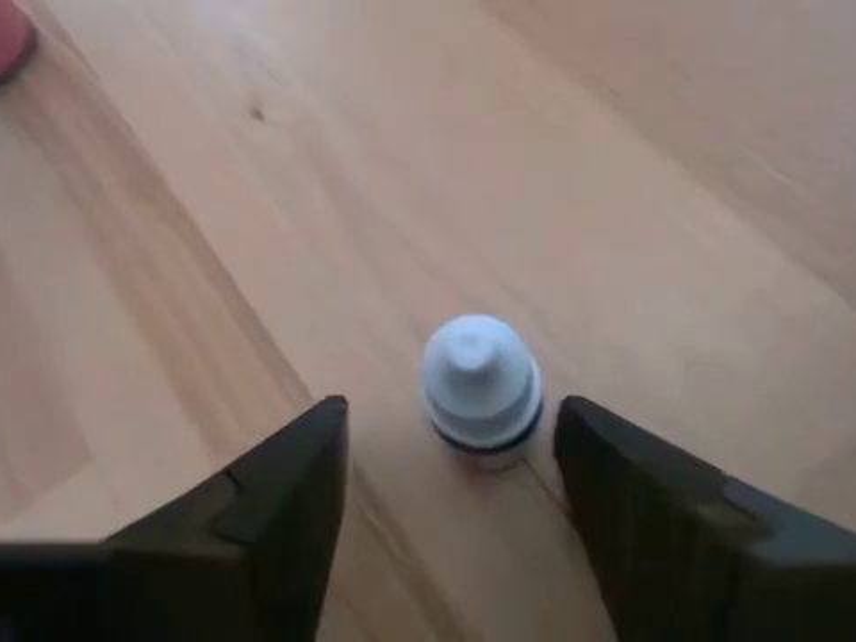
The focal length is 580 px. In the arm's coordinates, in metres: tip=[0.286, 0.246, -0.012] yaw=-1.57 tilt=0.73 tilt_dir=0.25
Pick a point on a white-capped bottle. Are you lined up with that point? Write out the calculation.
White-capped bottle: pixel (477, 393)
Spot straight below the gripper: (465, 413)
Error right in the picture ~ 0.005 m
Error up in the picture ~ -0.001 m
Picture right, in the arm's axes = (cos(yaw), sin(yaw)) = (cos(-1.57), sin(-1.57)) = (0.001, -1.000)
Picture up, in the arm's axes = (-sin(yaw), cos(yaw)) = (1.000, 0.001)
Move = error right * picture right + error up * picture up = 0.005 * (0.001, -1.000) + (-0.001) * (1.000, 0.001) = (-0.001, -0.005) m
Goal = tip + move = (0.286, 0.246) + (-0.001, -0.005) = (0.285, 0.241) m
Length of the move = sqrt((-0.001)**2 + (-0.005)**2) = 0.005 m
Lined up (within 0.02 m)? 0.005 < 0.02, so yes
